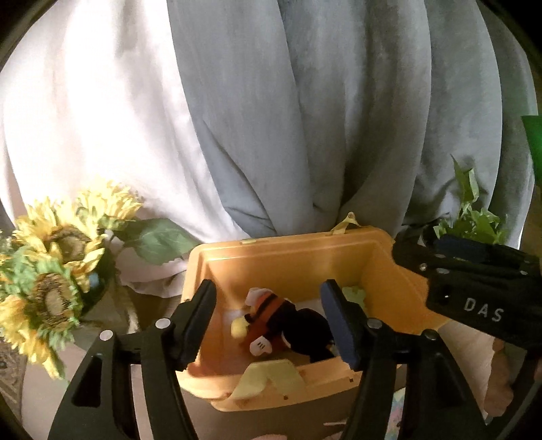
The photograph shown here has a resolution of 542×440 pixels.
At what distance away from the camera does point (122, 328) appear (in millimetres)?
197

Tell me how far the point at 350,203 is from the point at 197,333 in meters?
0.284

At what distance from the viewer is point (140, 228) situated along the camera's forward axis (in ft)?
0.797

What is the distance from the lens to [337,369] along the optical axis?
0.134 metres

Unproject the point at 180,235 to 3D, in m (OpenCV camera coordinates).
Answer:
(-0.122, 0.007, 0.271)

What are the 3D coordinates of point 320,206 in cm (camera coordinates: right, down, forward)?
(8.1, -3.7, 31.7)

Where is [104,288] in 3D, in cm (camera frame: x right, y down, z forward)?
(-17.9, 6.4, 16.9)

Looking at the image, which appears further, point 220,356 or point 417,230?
point 417,230

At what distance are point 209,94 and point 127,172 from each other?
14.5 centimetres

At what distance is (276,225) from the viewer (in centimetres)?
31.3

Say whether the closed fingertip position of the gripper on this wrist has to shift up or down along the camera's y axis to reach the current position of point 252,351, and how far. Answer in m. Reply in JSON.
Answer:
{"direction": "down", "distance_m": 0.109}

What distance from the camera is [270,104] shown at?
0.625 ft

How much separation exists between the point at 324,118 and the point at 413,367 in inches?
9.97

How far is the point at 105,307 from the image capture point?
167 millimetres

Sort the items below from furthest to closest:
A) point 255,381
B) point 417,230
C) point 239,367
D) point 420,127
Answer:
1. point 417,230
2. point 239,367
3. point 420,127
4. point 255,381

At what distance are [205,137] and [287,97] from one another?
14.6 cm

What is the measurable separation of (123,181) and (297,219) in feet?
0.836

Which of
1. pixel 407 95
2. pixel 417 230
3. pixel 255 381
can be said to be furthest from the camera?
pixel 417 230

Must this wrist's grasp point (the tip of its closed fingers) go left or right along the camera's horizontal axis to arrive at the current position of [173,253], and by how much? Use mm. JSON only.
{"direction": "left", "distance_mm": 125}

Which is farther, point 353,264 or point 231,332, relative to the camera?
point 353,264

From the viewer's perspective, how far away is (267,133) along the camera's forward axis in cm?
21.4

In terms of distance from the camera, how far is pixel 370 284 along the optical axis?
315 mm

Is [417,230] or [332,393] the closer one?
[332,393]

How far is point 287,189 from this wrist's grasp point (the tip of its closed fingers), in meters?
0.166

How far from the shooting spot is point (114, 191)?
21.4 centimetres

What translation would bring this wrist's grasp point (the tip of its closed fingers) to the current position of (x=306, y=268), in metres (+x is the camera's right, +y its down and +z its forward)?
(0.057, 0.021, 0.174)

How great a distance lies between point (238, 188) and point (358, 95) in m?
0.242
